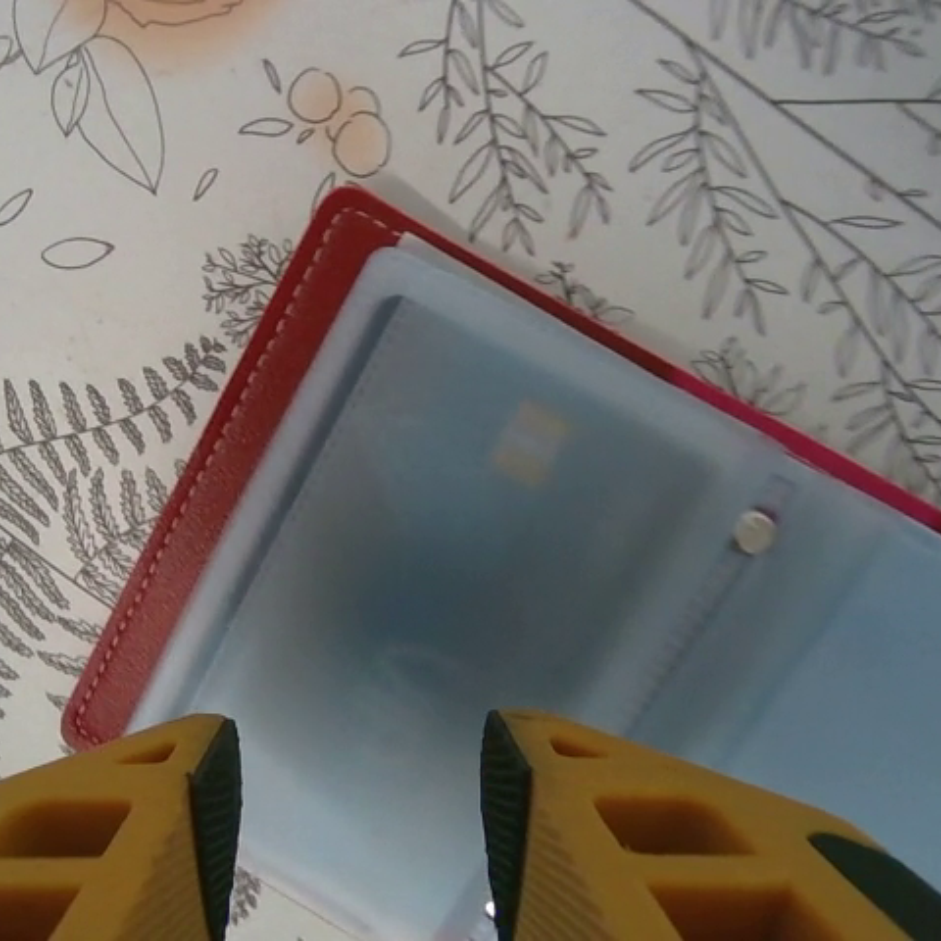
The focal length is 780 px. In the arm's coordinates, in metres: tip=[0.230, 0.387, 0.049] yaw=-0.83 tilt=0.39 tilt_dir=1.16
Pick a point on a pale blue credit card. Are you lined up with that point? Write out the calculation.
Pale blue credit card: pixel (514, 493)
Spot straight below the gripper: (392, 664)
Error right in the image ≈ 0.019 m
Error up in the image ≈ 0.028 m
Image right, in the arm's axes = (cos(yaw), sin(yaw)) = (cos(-0.83), sin(-0.83)) = (0.675, -0.738)
Image up, in the arm's axes = (-sin(yaw), cos(yaw)) = (0.738, 0.675)
Move = error right · image right + error up · image up = 0.019 · (0.675, -0.738) + 0.028 · (0.738, 0.675) = (0.033, 0.005) m
Target = tip + move = (0.230, 0.387) + (0.033, 0.005) = (0.263, 0.392) m
Distance to move = √(0.033² + 0.005²) = 0.033 m
Lined up (within 0.02 m)? 0.033 ≥ 0.02, so no
